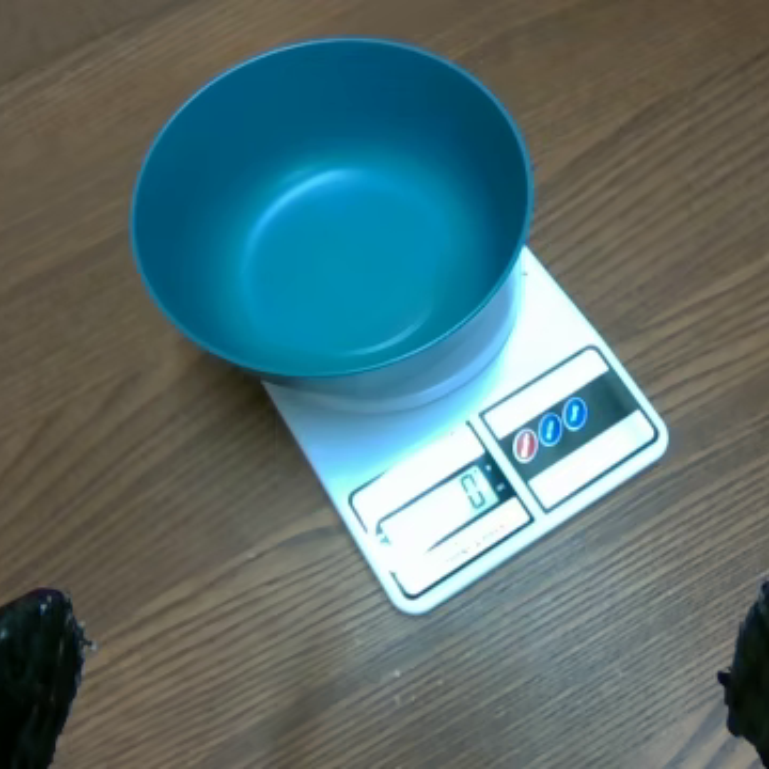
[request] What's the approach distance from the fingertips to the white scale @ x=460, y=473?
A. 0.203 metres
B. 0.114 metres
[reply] A. 0.203 metres
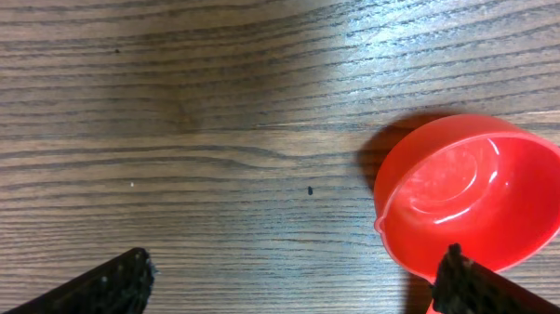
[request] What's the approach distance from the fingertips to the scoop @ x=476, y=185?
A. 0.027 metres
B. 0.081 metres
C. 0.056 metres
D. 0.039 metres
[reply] D. 0.039 metres
